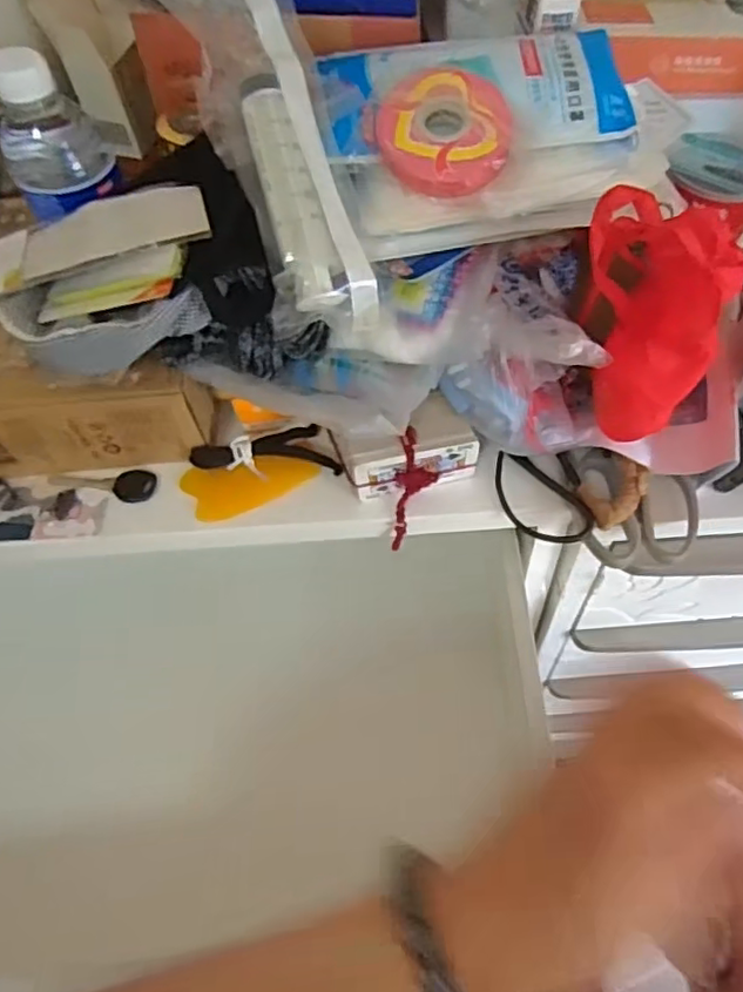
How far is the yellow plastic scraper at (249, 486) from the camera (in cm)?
50.6
